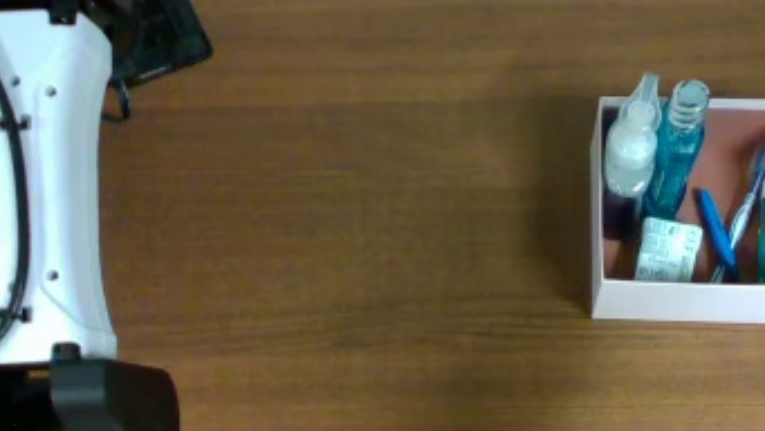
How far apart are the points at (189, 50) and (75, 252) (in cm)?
27.3
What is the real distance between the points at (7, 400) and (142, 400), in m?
0.08
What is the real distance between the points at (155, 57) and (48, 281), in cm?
26.3
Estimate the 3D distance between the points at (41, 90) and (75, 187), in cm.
5.0
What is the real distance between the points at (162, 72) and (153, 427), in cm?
28.6
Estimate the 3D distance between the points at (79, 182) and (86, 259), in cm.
3.9
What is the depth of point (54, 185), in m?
0.51
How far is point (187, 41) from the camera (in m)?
0.73
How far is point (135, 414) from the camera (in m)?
0.52
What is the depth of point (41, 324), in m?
0.49
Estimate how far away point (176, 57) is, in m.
0.71
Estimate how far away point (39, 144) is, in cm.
50.7
